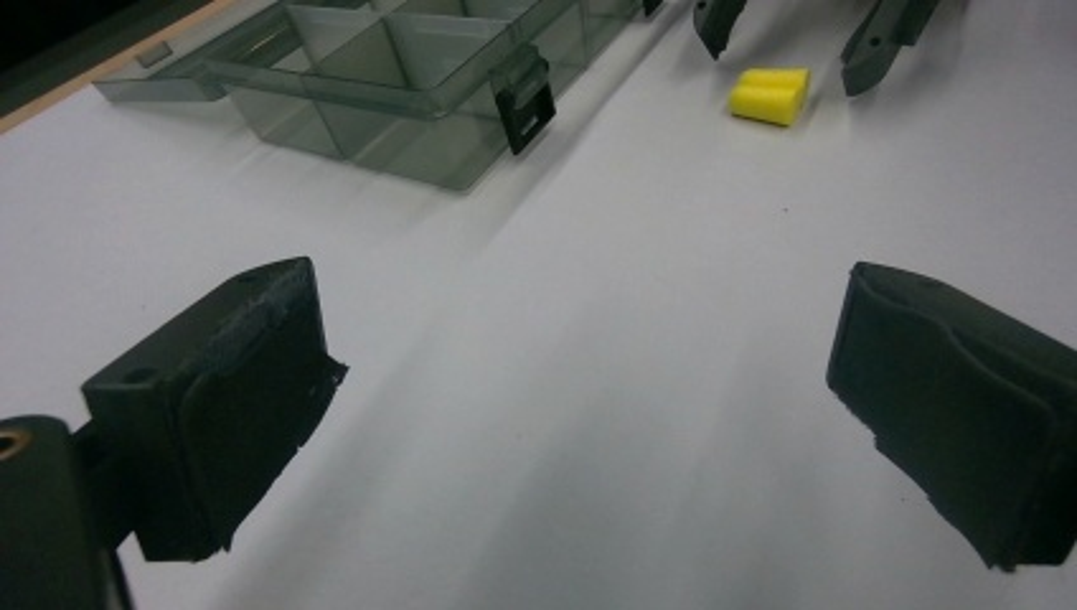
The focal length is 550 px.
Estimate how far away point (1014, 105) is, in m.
0.186
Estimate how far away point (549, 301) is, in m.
0.164
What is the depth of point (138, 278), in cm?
20.6
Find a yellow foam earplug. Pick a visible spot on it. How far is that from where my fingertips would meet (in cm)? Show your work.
Where the fingertips would meet: at (588, 336), depth ≈ 11.2 cm
Yellow foam earplug: at (768, 95), depth ≈ 19.4 cm
Ahead = object depth - fingertip depth = 19.4 - 11.2 = 8.2 cm
Right of the fingertips ≈ 7.2 cm
Down from the fingertips ≈ -8.1 cm
Straight-line distance = sqrt(ahead^2 + right^2 + down^2) = sqrt(8.2^2 + 7.2^2 + (-8.1)^2) = 13.6 cm
